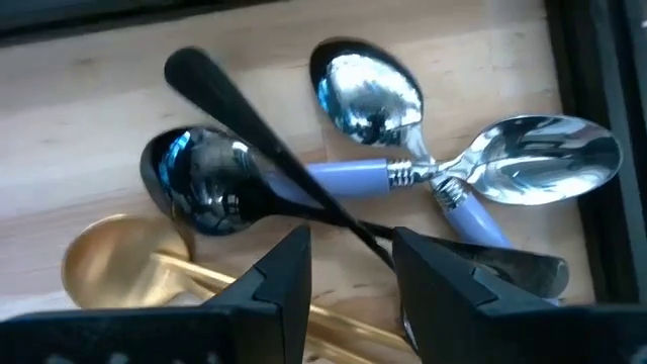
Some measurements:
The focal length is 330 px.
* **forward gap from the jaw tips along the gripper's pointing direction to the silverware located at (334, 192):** 1.6 cm
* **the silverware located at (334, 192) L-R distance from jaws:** left 0.9 cm
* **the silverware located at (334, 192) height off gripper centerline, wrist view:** up 0.9 cm
